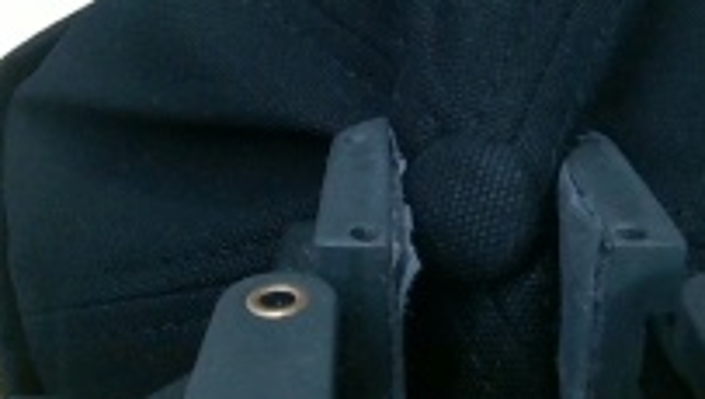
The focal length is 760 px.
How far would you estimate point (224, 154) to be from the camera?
0.139 m

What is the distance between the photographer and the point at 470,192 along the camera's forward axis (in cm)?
10.1

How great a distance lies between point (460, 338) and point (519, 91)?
3.8 centimetres

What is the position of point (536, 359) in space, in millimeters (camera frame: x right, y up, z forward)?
(24, -20, 98)

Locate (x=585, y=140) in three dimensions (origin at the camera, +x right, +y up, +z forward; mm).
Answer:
(36, 9, 114)

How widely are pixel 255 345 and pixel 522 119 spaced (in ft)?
0.189

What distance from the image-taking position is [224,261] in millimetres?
124

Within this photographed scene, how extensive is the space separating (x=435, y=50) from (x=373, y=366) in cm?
5.8

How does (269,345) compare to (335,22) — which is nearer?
(269,345)

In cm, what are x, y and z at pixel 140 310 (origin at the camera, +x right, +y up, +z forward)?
(-3.4, -1.8, 12.7)

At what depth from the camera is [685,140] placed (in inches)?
5.10

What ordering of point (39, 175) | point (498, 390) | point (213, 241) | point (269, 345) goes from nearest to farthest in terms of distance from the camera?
point (269, 345)
point (498, 390)
point (213, 241)
point (39, 175)

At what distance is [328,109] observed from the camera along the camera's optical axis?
5.14 inches

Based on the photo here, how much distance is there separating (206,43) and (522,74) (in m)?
0.066

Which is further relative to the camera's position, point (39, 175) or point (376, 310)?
point (39, 175)

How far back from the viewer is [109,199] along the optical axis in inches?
5.72

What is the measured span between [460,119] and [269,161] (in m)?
0.038

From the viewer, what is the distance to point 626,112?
0.427 ft

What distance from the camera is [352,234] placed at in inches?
3.30

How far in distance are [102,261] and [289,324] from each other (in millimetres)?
76

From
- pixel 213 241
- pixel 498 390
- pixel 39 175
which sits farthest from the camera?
pixel 39 175

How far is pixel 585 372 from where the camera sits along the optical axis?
0.284 ft
